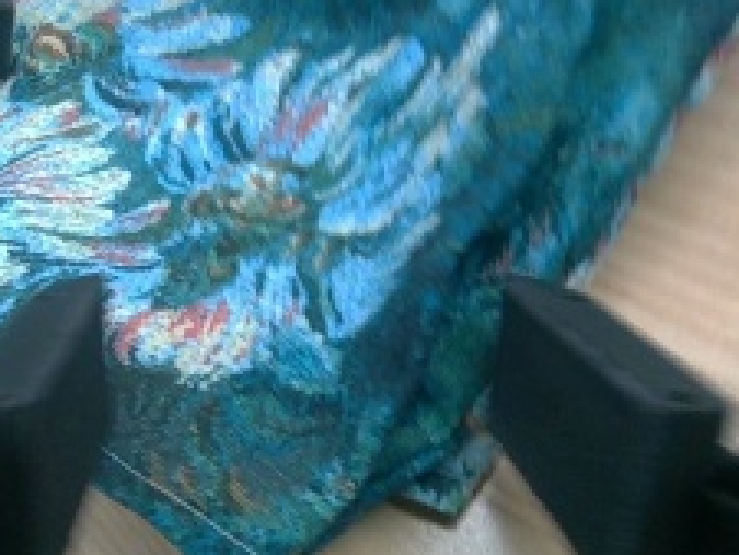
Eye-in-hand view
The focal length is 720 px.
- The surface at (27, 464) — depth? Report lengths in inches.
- approximately 2.5 in
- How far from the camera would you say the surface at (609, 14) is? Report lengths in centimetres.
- approximately 13.4 cm
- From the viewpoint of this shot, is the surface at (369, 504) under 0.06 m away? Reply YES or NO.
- NO
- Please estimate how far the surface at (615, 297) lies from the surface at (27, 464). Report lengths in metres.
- approximately 0.105 m
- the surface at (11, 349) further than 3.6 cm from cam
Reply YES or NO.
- YES
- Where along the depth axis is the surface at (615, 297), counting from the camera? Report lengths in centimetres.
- approximately 13.5 cm
